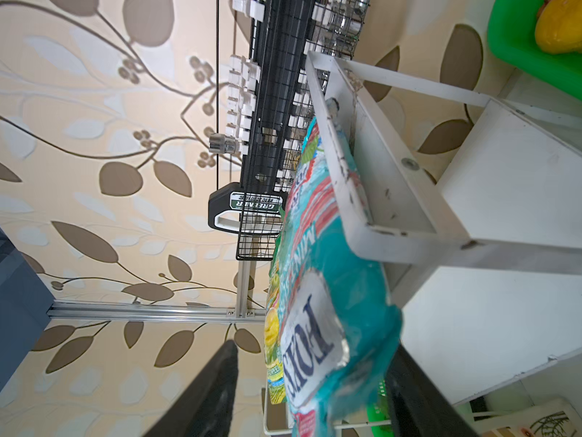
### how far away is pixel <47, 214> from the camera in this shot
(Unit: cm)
56.9

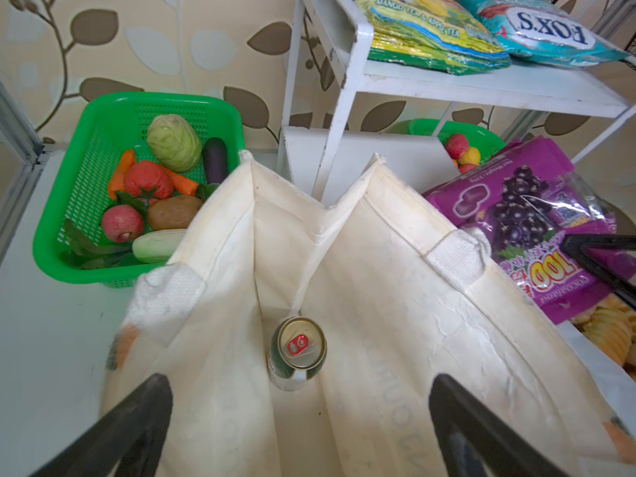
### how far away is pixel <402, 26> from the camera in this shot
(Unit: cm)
19.1

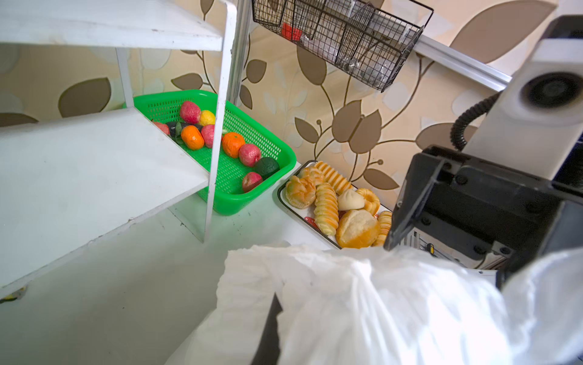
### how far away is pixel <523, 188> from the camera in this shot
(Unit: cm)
12.0

